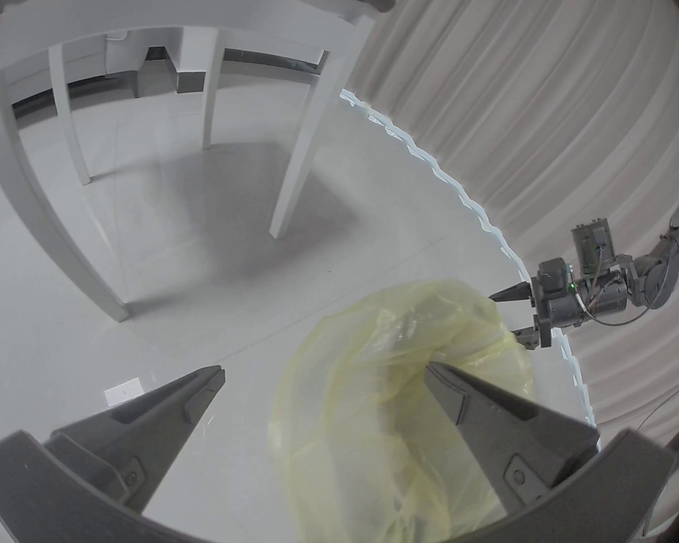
(1) What's the camera's distance to pixel (255, 147)? I need it in m.
Solution: 0.592
(2) Depth estimate for pixel (423, 188), please. I need it in m.
Solution: 0.968
(3) How much depth separates pixel (200, 343) from pixel (199, 87)? I need it in m.
Solution: 0.345
(4) How far is pixel (200, 343) located from pixel (255, 147)? I need it in m.
Solution: 0.582
(5) Checking: how far is pixel (310, 368) from my camera right now? I need it in m.
Solution: 0.349
(6) Please estimate how far pixel (423, 188) lies from pixel (258, 362). I need it in m.
Solution: 0.988
(7) Pixel (180, 210) and pixel (258, 362): which of them is farther from the lens?
Solution: pixel (180, 210)
